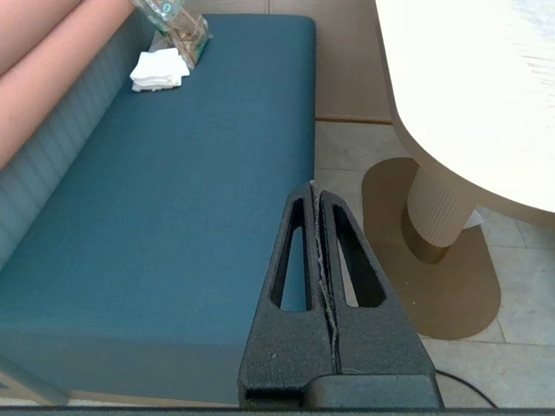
Quick one: depth of pixel (x=144, y=204) (cm)? Number only.
72.7
Tell me how much more distant pixel (x=484, y=322) is than pixel (x=474, y=92). I need it in cm. Number only.
55.9
Farther one, the blue bench seat at (x=168, y=202) or pixel (x=369, y=127)?
pixel (x=369, y=127)
Find the distance between pixel (x=524, y=157) and the camera. I need it in cm. Number only.
38.1
Which is closer to where the photo was taken from, pixel (x=134, y=30) or pixel (x=68, y=295)?
pixel (x=68, y=295)
Let me check the distance from pixel (x=134, y=30) to the blue bench seat at (x=168, y=202). I need it in cm. Number only.
59.2
Checking: how far is pixel (x=144, y=204) from pixel (x=484, y=322) (cm)? Number only.
92.8
